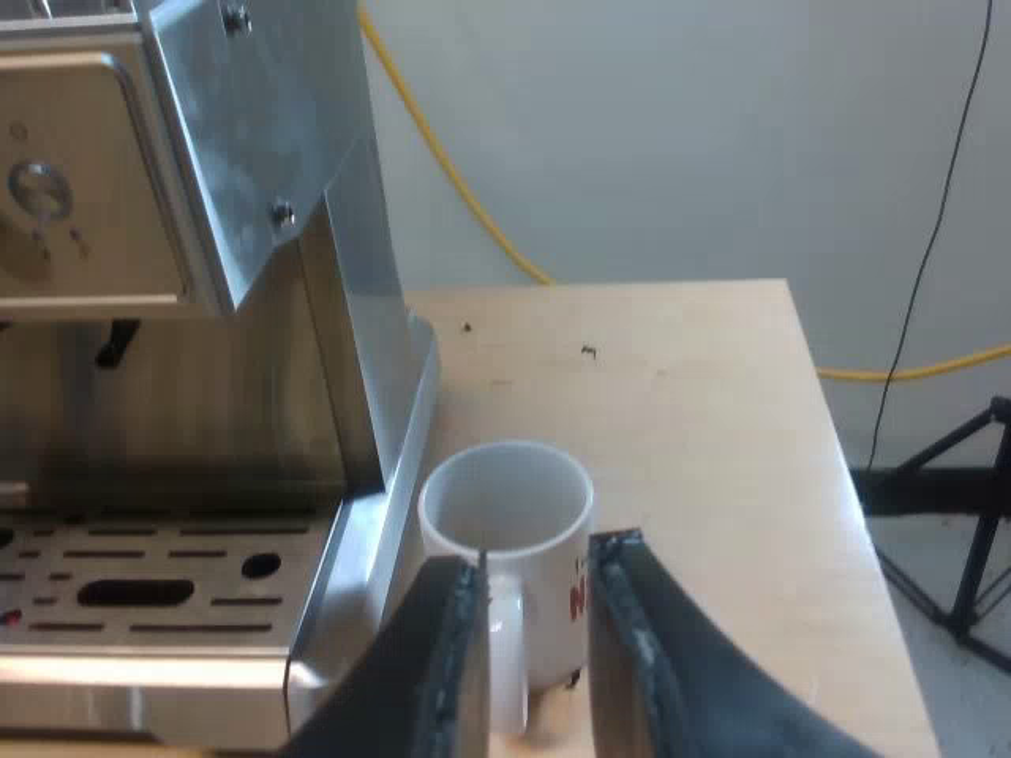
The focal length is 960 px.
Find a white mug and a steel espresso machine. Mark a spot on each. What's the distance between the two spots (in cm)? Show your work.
White mug: at (514, 498), depth ≈ 48.2 cm
Steel espresso machine: at (218, 371), depth ≈ 48.1 cm
Difference in the image plane ≈ 16.0 cm
Depth difference = 48.2 − 48.1 = 0.1 cm
Straight-line distance = √(difference in the image plane² + depth difference²) = √(16.0² + 0.1²) = 16.0 cm
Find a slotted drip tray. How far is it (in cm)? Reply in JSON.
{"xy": [103, 577], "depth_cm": 47.3}
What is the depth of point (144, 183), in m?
0.304
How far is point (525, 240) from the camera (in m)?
1.276
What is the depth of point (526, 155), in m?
1.206
